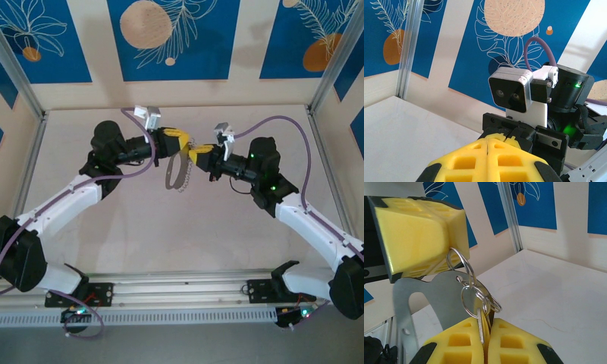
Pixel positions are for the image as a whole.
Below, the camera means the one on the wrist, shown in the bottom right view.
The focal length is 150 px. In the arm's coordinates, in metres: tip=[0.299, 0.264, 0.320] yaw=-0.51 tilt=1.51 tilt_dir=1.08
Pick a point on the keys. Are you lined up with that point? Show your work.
Keys: at (481, 328)
Spot straight below the gripper: (487, 326)
Offset right in the image ≈ 0.002 m
Offset up in the image ≈ -0.016 m
Image right, in the arm's axes = (cos(yaw), sin(yaw)) = (cos(-0.51), sin(-0.51)) = (0.873, -0.488)
Image up, in the arm's axes = (-sin(yaw), cos(yaw)) = (0.488, 0.873)
Move = offset right × image right + offset up × image up = 0.002 × (0.873, -0.488) + (-0.016) × (0.488, 0.873) = (-0.006, -0.015) m
Goal = tip + move = (0.299, 0.264) + (-0.006, -0.015) = (0.293, 0.249) m
Distance to move = √((-0.006)² + (-0.015)²) = 0.016 m
Lined up (within 0.02 m)? 0.016 < 0.02, so yes
